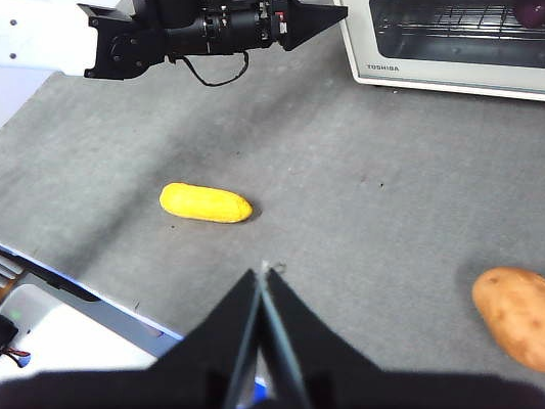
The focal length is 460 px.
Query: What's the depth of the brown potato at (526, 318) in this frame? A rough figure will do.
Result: About 37 cm.
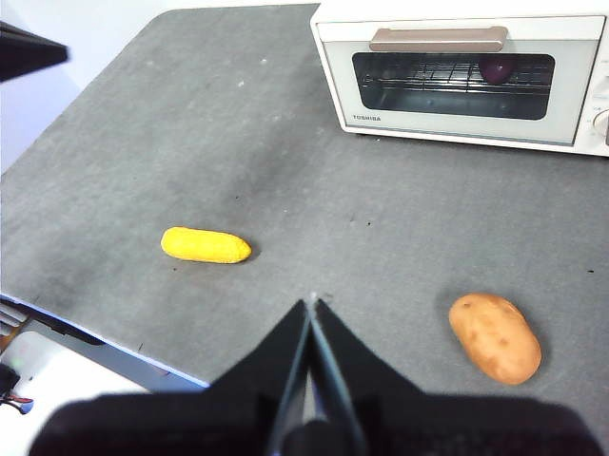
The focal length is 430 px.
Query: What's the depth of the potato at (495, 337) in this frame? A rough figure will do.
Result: About 38 cm.
